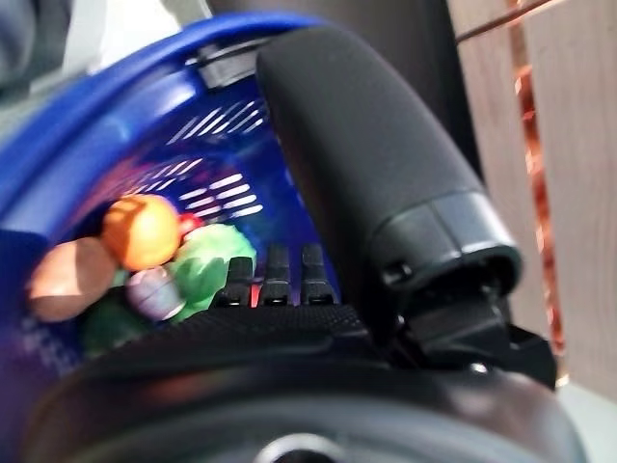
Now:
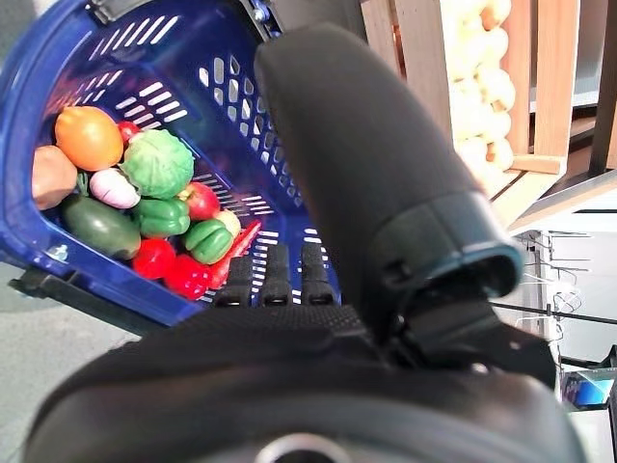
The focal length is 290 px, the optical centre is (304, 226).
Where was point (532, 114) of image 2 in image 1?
out of view
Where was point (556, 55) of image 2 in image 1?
out of view
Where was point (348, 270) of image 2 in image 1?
on the gripper
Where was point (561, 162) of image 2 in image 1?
out of view
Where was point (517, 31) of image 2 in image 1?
out of view
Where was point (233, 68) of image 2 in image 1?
hidden
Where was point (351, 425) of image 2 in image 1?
on the gripper
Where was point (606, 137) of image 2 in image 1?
out of view
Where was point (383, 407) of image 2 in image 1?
on the gripper
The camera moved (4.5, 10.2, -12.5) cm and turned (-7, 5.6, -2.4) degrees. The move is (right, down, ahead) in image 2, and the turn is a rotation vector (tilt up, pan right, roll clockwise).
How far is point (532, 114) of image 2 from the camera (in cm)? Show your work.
In image 1: out of view, so can't triangulate
Estimated depth ≈ 59.0 cm
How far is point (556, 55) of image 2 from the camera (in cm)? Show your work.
In image 1: out of view, so can't triangulate
Estimated depth ≈ 51.0 cm
